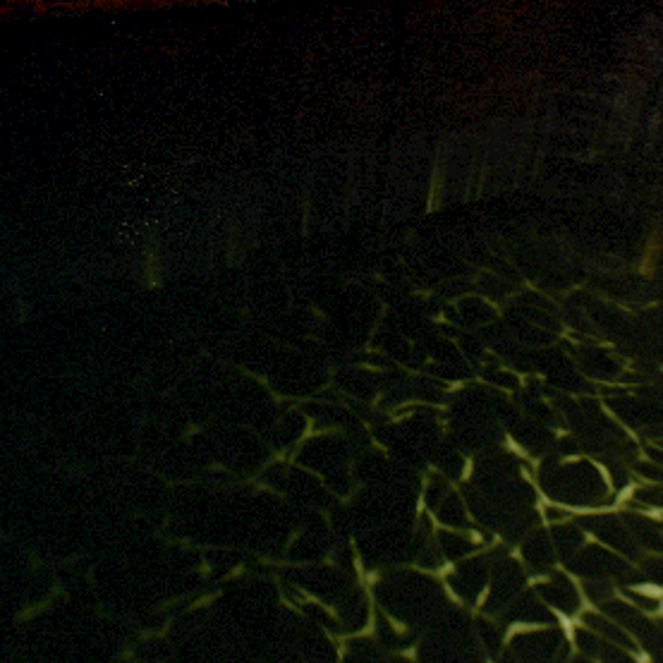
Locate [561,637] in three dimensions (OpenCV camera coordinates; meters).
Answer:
(1.93, 2.45, 7.01)

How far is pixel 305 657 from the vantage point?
258 inches

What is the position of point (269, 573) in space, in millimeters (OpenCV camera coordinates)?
(-512, 1944, 7061)

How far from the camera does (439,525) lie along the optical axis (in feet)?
25.1

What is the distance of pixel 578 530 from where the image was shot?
7806 mm

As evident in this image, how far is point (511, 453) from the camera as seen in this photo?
828 centimetres

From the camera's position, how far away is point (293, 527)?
740 cm

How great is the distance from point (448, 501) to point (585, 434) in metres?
1.86

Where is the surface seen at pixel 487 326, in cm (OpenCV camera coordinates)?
(189, -13, 939)

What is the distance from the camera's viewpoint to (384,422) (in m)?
8.25

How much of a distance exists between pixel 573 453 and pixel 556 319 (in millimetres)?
1903

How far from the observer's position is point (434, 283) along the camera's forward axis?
9557 mm

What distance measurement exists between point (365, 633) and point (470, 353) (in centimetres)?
338

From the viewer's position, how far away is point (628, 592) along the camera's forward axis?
290 inches

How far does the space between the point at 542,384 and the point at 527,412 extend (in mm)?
522

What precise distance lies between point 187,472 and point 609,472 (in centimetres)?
426

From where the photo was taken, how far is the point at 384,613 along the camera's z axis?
704 centimetres
